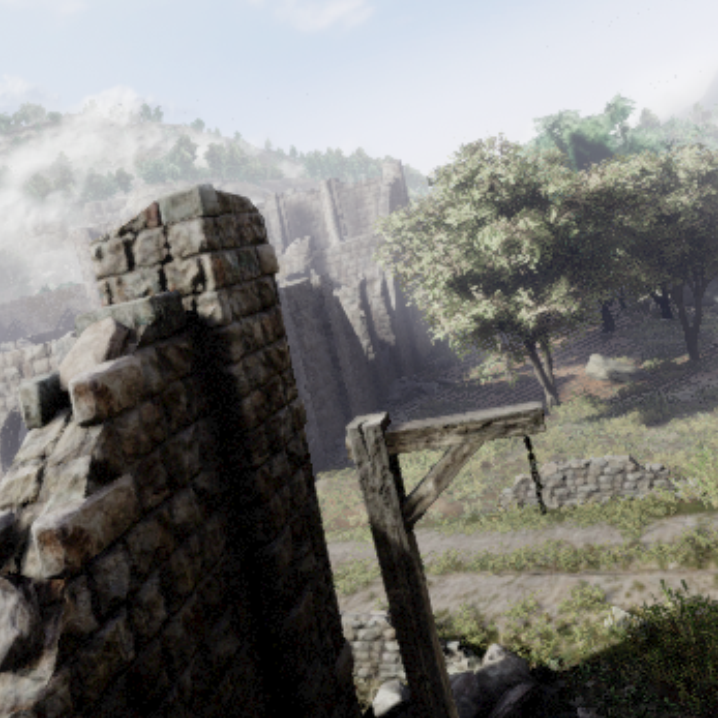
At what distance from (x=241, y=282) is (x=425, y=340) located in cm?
3843

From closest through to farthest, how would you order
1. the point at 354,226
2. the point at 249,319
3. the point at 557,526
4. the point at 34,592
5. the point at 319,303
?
the point at 34,592, the point at 249,319, the point at 557,526, the point at 319,303, the point at 354,226

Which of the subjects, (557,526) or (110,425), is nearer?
(110,425)

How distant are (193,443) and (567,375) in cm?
2368

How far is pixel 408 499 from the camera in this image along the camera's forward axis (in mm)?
5478

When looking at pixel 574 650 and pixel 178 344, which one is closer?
pixel 178 344

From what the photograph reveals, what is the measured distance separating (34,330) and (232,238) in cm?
4323

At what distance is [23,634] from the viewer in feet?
14.3

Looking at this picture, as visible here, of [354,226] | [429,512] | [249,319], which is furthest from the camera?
[354,226]

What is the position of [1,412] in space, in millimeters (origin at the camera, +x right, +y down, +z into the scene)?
(-12020, 1654, 22972)

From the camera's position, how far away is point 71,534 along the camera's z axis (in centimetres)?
456

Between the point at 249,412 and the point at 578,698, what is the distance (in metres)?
5.95

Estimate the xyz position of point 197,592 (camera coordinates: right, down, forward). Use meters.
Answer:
(-1.35, 1.91, 5.89)

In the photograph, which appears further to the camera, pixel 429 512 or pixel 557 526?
pixel 429 512

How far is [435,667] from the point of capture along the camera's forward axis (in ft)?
18.6

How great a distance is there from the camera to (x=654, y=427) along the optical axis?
18216 millimetres

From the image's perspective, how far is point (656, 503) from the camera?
13525 mm

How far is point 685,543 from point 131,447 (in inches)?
391

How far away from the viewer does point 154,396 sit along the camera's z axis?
18.6ft

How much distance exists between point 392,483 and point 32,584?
255 cm

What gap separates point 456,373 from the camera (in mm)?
35424

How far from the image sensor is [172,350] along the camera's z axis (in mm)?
6020

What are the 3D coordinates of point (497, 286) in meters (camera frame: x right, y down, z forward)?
(4.25, -2.30, 20.06)
